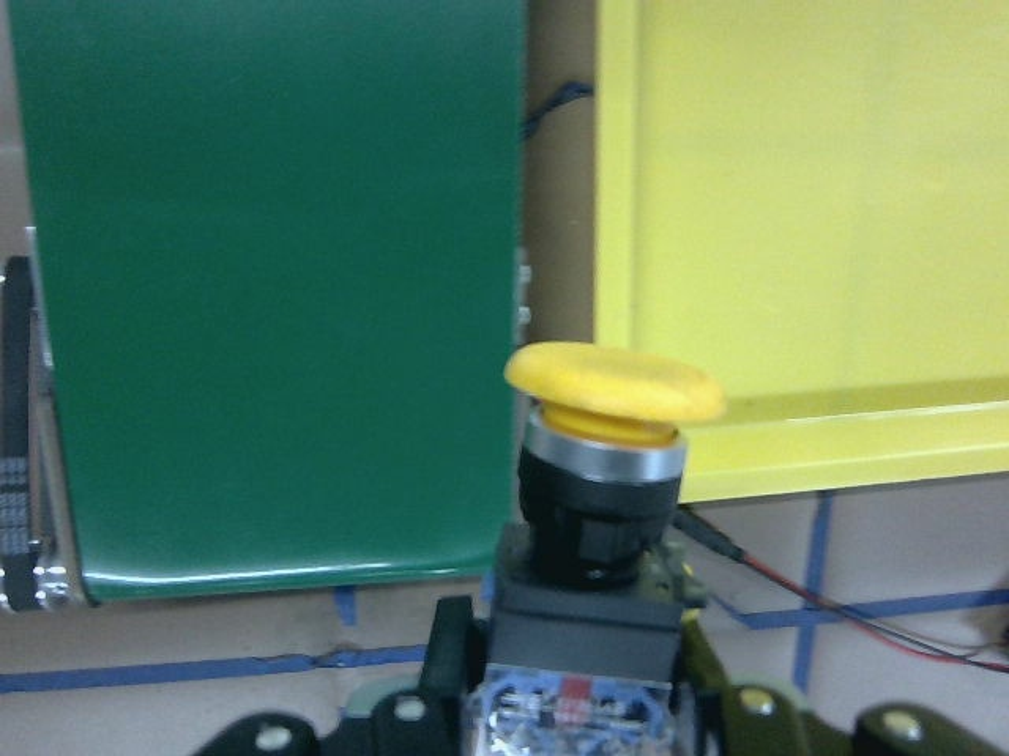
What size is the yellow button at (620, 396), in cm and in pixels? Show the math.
Physical size ≈ 4.1 cm
Edge pixels: (507, 377), (720, 413)
Apparent size = √((720 − 507)² + (413 − 377)²) = 216 px
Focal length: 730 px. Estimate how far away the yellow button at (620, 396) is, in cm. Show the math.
Depth = focal length × physical size / apparent size = 730 × 4.1 / 216 = 13.9 cm
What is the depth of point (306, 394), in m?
0.25
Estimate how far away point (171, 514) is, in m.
0.25
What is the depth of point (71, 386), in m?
0.23
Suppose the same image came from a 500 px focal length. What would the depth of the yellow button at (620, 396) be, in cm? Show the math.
Depth = focal length × physical size / apparent size = 500 × 4.1 / 216 = 9.5 cm
